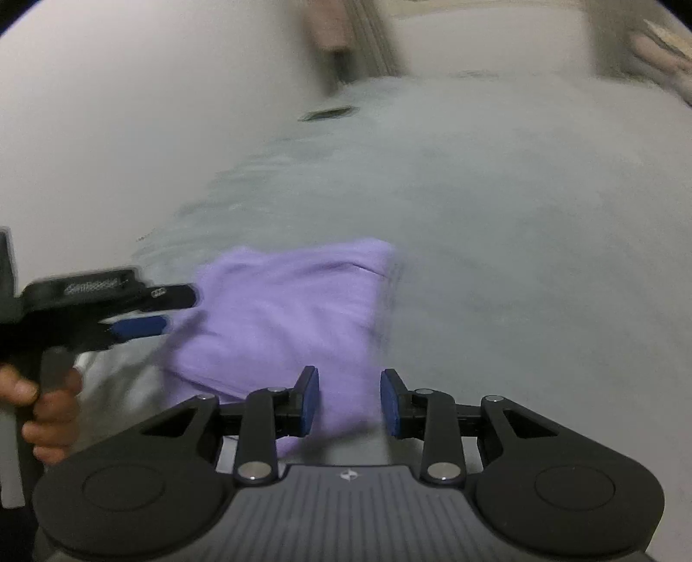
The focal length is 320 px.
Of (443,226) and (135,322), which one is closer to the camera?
(135,322)

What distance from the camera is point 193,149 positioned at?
1279mm

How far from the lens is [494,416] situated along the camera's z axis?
75 millimetres

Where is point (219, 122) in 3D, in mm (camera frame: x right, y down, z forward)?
(-652, -904, 1381)

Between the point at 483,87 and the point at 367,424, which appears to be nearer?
the point at 367,424

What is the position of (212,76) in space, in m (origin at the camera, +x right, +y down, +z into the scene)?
(-0.701, -1.158, 1.271)

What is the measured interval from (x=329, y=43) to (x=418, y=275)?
217.0 centimetres

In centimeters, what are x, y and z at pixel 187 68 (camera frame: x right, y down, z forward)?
(-78.5, -113.6, 113.5)

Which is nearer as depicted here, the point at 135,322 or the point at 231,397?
the point at 231,397

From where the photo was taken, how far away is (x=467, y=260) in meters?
0.22

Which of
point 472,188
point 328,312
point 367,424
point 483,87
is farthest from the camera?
point 483,87

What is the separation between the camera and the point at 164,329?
224 mm

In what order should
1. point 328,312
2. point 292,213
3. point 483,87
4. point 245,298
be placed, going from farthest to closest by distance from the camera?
point 483,87, point 292,213, point 245,298, point 328,312

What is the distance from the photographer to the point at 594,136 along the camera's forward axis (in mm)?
331

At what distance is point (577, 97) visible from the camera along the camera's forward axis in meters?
0.51

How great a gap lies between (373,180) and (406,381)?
0.917 ft

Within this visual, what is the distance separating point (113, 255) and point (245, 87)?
1.17 m

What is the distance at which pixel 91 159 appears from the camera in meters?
0.87

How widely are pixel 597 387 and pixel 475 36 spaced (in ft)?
8.21

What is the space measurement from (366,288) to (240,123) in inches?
66.88

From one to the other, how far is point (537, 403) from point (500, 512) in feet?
0.38

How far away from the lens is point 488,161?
33.5cm

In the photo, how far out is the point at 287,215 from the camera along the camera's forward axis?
36.8 centimetres
